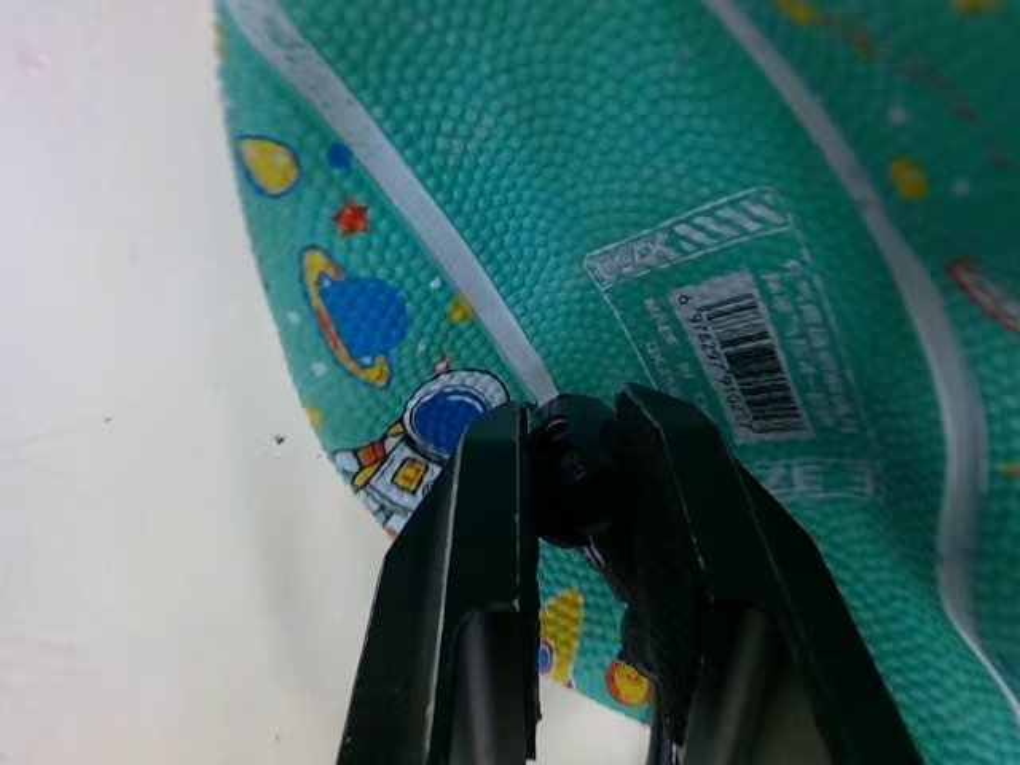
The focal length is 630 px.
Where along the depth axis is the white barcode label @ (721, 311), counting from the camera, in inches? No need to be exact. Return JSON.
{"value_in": 3}

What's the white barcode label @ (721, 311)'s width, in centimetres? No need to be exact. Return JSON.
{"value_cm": 1}

